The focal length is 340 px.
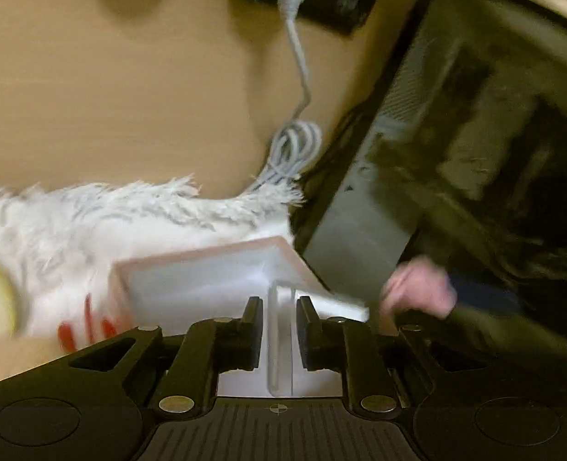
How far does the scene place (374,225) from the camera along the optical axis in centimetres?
39.2

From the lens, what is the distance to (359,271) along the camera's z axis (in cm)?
39.1

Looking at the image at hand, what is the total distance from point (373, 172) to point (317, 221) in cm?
9.2

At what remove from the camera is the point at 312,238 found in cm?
43.3

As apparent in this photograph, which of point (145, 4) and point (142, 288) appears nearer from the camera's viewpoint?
point (145, 4)

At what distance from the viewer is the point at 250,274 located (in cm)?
41.1

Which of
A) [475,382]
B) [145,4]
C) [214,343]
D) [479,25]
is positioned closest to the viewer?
[475,382]

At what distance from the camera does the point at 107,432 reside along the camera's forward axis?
0.048m

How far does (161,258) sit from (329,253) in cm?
20.4

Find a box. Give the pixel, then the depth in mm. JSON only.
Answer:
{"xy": [211, 280], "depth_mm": 371}

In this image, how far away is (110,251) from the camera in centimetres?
30.5

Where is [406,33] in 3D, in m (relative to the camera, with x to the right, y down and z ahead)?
(0.134, -0.213, 0.309)

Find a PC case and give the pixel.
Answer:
[481,158]

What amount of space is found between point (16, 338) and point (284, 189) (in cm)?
33.1

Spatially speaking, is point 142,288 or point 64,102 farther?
point 142,288

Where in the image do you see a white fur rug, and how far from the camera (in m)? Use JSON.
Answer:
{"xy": [83, 221], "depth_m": 0.286}

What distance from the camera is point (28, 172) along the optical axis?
0.803ft

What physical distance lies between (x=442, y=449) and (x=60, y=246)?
32.2cm

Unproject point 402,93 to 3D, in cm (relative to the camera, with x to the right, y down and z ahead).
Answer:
(13.2, -15.1, 34.2)

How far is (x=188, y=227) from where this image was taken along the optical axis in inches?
14.33
